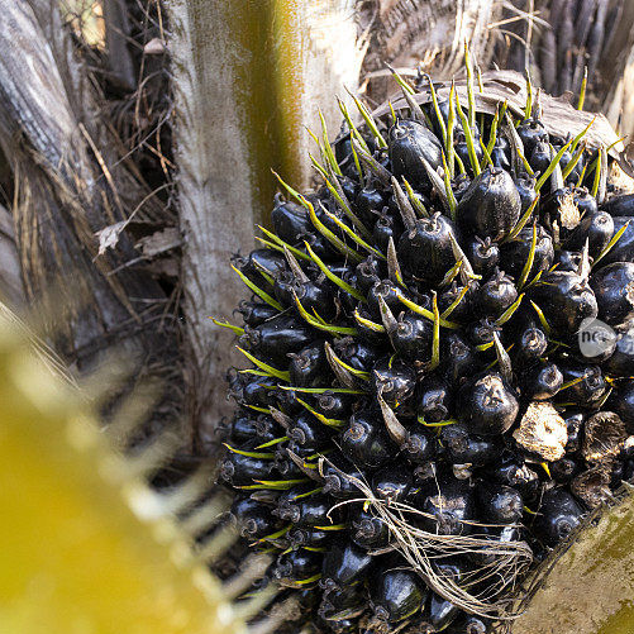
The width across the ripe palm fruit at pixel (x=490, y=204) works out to 36 millimeters.
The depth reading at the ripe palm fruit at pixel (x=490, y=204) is 593 millimeters.
